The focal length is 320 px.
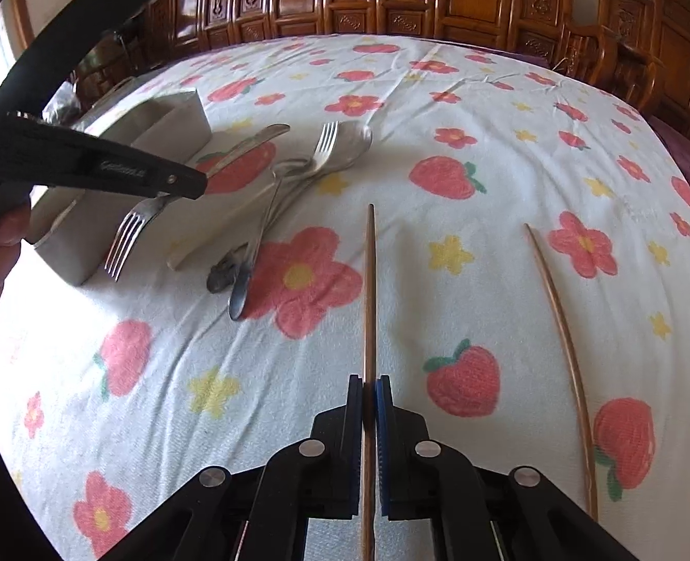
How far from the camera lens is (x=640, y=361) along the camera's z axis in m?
0.12

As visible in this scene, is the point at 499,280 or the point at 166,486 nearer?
the point at 166,486

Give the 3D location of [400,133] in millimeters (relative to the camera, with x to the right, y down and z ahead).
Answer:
(44, -125, 246)

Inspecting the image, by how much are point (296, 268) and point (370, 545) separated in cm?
13.9

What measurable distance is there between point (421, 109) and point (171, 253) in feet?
0.83

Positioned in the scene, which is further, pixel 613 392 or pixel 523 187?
pixel 523 187

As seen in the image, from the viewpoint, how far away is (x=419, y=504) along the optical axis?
0.06 m

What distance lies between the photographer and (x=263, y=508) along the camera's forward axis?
0.05 m

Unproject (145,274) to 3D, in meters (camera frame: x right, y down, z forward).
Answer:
(-0.135, -0.007, 0.185)

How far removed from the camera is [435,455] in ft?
0.23

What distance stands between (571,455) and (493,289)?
0.09 metres

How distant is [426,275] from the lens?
0.16m

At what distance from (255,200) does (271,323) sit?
9.3 cm

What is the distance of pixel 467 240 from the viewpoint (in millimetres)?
172

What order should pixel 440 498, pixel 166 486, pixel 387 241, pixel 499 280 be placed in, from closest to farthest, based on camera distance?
1. pixel 440 498
2. pixel 166 486
3. pixel 499 280
4. pixel 387 241

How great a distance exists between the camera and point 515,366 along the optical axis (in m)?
0.13

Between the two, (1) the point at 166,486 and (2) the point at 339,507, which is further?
(1) the point at 166,486

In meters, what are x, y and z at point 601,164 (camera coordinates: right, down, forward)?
(0.242, -0.120, 0.218)

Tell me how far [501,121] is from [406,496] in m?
0.32

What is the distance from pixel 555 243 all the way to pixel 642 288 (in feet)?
0.24

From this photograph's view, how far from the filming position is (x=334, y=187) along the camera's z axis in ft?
0.68

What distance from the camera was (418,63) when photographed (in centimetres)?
36.8

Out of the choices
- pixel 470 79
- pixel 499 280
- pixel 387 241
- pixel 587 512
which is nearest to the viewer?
pixel 587 512
